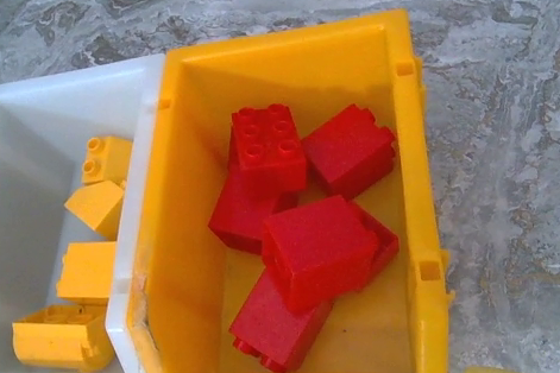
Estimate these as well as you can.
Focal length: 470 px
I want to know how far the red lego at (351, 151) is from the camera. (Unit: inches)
Roughly 9.3 inches
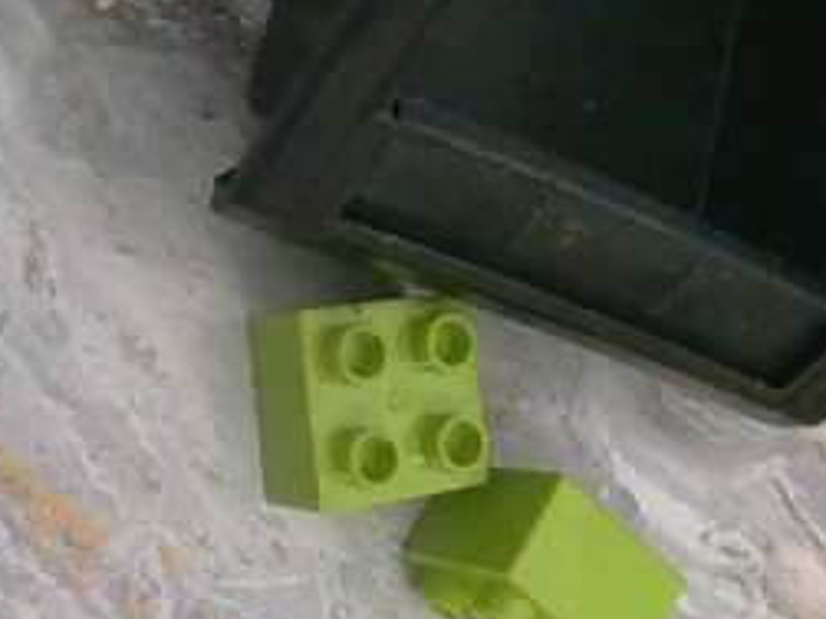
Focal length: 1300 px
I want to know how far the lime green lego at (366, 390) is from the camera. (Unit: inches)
Roughly 8.0 inches
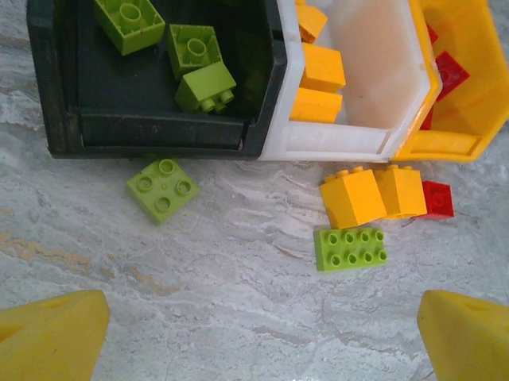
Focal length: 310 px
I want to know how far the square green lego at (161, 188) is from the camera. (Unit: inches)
Roughly 7.4 inches
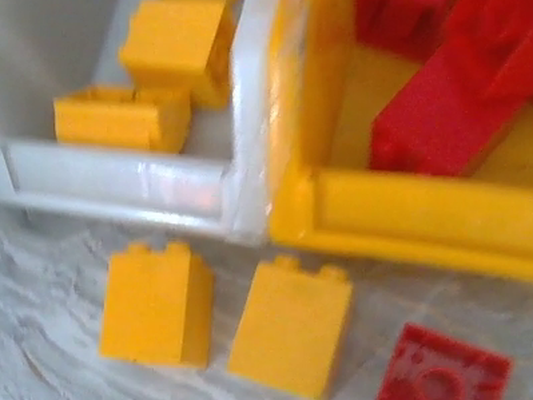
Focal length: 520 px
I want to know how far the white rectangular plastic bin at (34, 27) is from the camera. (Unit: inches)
Roughly 8.4 inches
